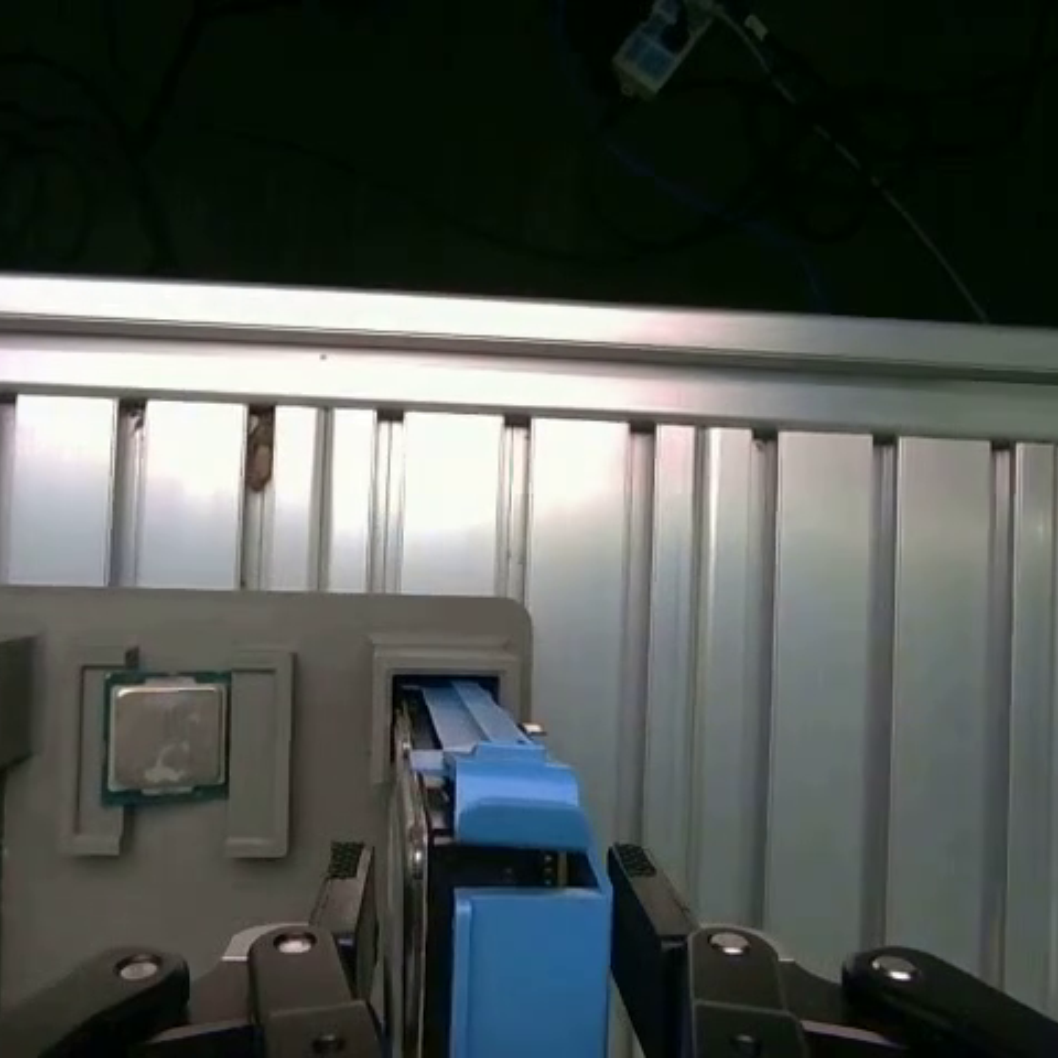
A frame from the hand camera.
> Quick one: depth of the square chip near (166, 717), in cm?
Somewhere near 25.0cm.
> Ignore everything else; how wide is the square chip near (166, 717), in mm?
Around 33mm, I'd say.
